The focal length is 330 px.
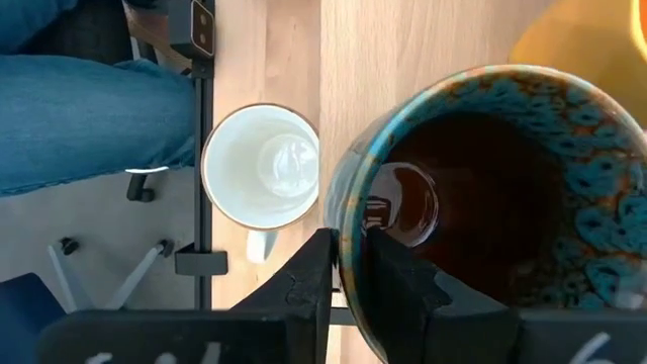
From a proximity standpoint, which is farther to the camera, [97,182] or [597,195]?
[97,182]

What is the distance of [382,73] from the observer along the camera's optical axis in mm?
201

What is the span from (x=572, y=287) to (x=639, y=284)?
17 mm

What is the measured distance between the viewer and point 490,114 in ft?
0.342

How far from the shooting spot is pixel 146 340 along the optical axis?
3.5 centimetres

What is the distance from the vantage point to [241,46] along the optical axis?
1.156 feet

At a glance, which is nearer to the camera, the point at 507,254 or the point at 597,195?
the point at 597,195

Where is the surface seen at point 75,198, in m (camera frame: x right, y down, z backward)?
(-0.961, 0.060, -1.265)

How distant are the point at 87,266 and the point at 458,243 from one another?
1.542 m

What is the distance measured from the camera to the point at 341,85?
203 millimetres

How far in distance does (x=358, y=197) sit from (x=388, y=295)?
27 millimetres

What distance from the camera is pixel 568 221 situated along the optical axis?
0.105m

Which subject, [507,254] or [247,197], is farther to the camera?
[247,197]

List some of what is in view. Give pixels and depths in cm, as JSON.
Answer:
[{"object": "orange mug", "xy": [596, 36], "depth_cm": 12.2}]

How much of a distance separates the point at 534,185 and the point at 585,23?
7.0cm

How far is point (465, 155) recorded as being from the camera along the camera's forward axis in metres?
0.132

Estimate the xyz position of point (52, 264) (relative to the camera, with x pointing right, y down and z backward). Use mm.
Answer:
(-1082, 326, -1300)

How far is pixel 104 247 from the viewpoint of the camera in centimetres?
127.5
